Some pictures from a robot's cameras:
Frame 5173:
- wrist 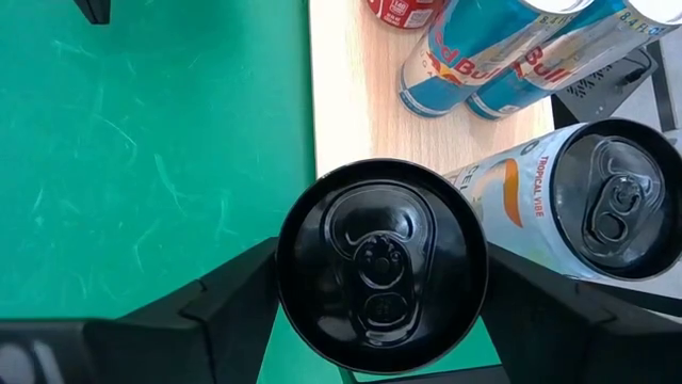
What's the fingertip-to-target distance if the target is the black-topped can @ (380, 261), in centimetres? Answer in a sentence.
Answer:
The fingertips are 1.8 centimetres from the black-topped can @ (380, 261).
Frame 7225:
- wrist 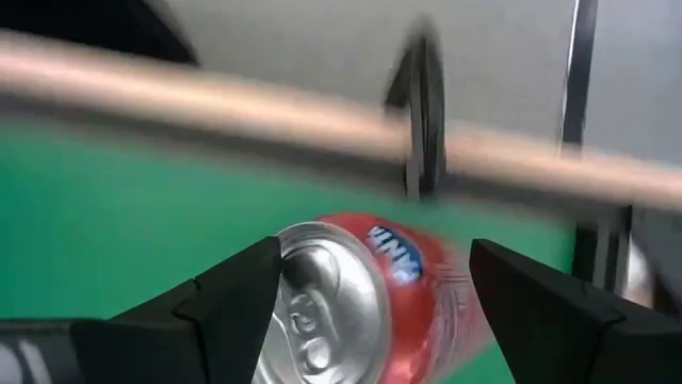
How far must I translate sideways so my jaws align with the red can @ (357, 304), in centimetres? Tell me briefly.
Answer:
0.6 centimetres to the left, roughly.
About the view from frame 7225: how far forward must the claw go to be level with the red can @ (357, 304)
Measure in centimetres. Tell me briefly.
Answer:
0.5 centimetres or so.
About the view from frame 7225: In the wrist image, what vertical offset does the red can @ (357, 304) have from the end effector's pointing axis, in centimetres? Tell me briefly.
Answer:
Around 2.4 centimetres down, I think.
